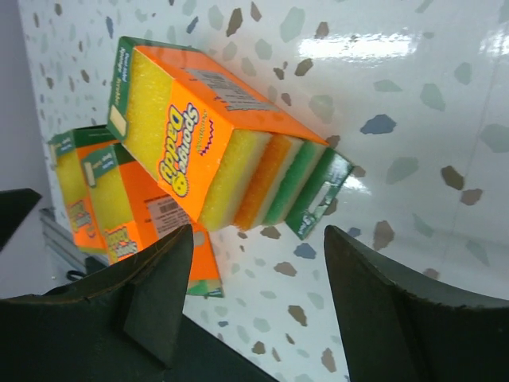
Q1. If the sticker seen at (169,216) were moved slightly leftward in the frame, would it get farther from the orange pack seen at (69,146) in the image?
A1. no

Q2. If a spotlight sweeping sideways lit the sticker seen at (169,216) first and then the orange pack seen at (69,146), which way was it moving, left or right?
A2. left

